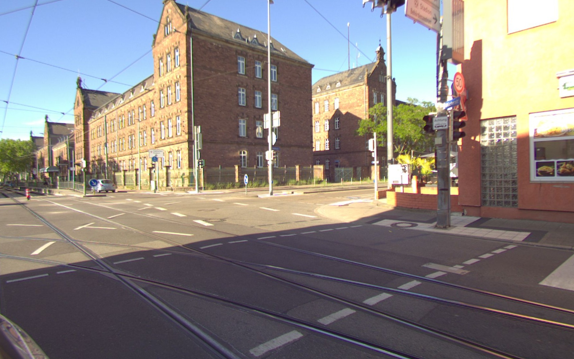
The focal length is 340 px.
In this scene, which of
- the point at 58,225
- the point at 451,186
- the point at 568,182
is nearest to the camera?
the point at 568,182

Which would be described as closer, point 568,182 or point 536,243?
point 536,243

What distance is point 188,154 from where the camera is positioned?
36.7 meters

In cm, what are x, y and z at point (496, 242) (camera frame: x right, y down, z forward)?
(472, 139, 758)

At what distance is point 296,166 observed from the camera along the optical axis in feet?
156

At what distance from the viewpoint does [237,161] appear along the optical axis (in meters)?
40.9

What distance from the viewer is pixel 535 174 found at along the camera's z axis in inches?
362

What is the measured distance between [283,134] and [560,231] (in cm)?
3941

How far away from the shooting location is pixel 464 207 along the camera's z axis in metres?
10.6

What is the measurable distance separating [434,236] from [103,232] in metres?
8.83

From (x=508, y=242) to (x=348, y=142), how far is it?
56.4 m

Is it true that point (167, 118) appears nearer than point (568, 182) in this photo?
No

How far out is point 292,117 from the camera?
4721 centimetres

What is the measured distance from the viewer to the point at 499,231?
8.44m

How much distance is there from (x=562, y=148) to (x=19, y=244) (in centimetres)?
1826

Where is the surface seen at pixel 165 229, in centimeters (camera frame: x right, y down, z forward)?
(-344, 139, 953)

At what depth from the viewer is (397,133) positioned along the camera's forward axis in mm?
53209

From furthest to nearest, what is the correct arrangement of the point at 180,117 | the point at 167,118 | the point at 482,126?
the point at 167,118, the point at 180,117, the point at 482,126

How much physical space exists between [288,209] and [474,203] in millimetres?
8126

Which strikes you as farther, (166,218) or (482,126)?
(166,218)

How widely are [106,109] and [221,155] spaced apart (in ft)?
128

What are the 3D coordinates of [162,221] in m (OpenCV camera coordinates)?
(-4.24, 1.40, 11.47)

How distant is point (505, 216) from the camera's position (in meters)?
9.73
